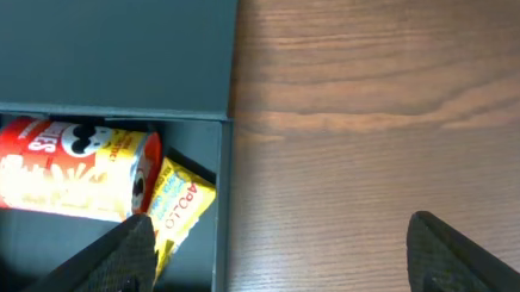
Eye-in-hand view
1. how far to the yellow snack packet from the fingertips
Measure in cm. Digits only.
22.9
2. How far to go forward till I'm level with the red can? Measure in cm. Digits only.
14.3
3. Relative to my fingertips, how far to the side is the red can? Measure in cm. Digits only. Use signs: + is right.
-14.1
